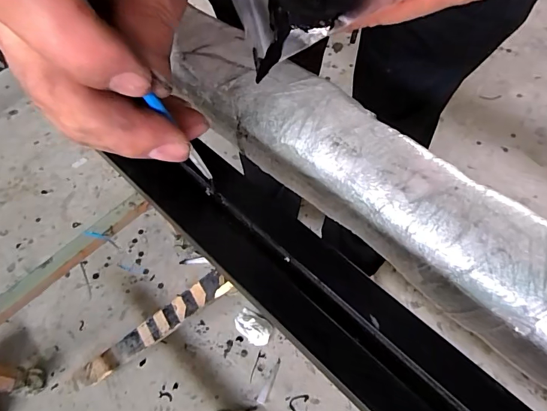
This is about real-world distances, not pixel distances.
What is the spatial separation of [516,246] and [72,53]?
0.198m

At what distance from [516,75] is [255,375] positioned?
1.247 meters

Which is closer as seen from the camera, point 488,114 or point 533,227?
point 533,227

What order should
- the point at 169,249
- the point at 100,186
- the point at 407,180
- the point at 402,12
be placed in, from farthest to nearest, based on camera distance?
the point at 100,186 → the point at 169,249 → the point at 407,180 → the point at 402,12

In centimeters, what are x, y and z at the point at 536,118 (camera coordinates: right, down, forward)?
(79.6, -26.4, 121.9)

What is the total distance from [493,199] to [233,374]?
31.72 inches

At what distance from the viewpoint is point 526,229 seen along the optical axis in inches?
7.53

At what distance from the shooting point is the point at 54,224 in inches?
43.64

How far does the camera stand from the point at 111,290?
100.3 cm

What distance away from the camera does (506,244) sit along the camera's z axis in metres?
0.187

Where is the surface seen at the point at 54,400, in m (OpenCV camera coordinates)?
(-0.494, 0.441, 0.880)

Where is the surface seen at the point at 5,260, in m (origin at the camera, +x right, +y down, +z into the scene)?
(-0.731, 0.151, 1.067)

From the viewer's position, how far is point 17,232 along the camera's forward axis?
3.615ft

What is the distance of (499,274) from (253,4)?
0.581 ft

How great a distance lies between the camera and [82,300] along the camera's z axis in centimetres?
99.9

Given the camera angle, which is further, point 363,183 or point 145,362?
point 145,362

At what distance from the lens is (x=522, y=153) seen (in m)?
1.157

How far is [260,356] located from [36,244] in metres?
0.694

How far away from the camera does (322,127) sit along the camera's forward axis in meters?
0.229

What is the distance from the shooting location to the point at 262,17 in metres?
0.199

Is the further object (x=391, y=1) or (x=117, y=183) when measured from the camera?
(x=117, y=183)

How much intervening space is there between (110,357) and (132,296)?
209 millimetres

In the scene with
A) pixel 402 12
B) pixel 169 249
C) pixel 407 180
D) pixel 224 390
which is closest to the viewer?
pixel 402 12
